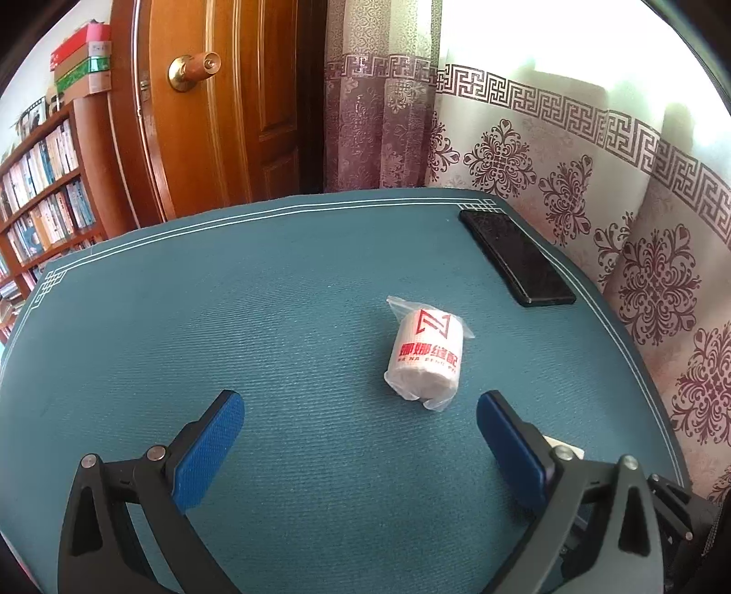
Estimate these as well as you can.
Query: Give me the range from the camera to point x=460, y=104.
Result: The distance between the lens and point x=460, y=104 is 11.3 inches.
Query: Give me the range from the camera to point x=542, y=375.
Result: The distance between the lens and point x=542, y=375 is 6.6 inches.
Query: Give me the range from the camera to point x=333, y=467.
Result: The distance between the lens and point x=333, y=467 is 5.1 inches.
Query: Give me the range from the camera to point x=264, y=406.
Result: The distance between the lens and point x=264, y=406 is 6.0 inches.
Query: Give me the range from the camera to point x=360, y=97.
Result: The distance between the lens and point x=360, y=97 is 15.2 inches.
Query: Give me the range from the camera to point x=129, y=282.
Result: The distance between the lens and point x=129, y=282 is 8.7 inches.
